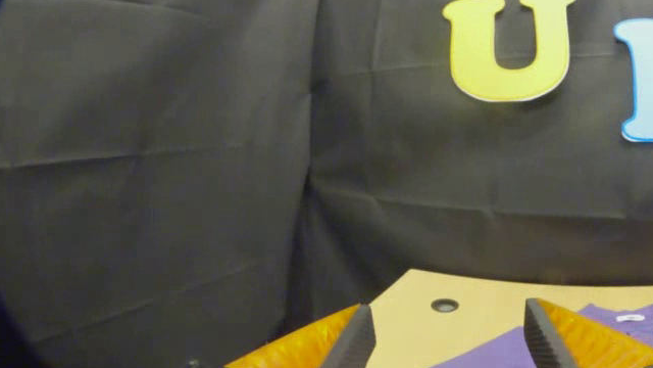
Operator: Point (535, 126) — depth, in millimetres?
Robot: Around 602mm.
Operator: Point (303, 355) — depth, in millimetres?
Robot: Around 112mm.
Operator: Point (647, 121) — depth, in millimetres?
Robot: Around 411mm.
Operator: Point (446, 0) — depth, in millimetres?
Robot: Around 746mm.
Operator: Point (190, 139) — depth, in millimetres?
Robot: Around 843mm.
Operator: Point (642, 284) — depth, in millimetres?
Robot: Around 445mm.
